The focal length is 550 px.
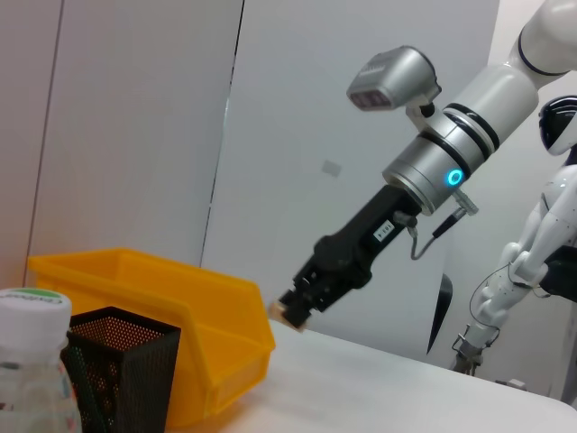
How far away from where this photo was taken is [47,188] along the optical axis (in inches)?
22.53

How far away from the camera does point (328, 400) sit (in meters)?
0.625

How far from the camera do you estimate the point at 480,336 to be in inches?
79.39

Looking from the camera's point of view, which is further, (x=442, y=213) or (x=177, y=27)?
(x=442, y=213)

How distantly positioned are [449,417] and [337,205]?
37.5 cm

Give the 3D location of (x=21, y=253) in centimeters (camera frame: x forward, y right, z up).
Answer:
(55.8, -26.3, -3.5)

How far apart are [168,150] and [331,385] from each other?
39.0 centimetres

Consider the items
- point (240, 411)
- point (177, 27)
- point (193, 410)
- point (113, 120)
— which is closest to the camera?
point (193, 410)

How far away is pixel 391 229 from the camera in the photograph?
0.551 metres

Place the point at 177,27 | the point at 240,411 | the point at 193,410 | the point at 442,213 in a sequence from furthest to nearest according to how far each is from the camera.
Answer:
the point at 442,213
the point at 177,27
the point at 240,411
the point at 193,410

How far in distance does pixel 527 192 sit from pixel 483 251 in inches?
12.59

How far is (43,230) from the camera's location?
1.903 feet

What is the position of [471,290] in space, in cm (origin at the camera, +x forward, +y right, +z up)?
(254.7, 86.8, -32.9)

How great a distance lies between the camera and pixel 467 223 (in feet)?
8.258

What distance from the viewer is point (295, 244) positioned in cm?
92.0

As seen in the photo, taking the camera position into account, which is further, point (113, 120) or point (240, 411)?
point (113, 120)

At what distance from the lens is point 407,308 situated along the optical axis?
87.9cm

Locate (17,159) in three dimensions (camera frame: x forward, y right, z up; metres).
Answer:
(0.528, -0.252, 0.057)

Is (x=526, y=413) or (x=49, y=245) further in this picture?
(x=526, y=413)

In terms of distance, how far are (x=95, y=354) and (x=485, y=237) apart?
2370 mm

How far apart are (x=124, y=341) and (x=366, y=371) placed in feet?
1.274

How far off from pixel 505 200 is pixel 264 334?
2149 millimetres

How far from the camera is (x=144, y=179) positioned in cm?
73.9
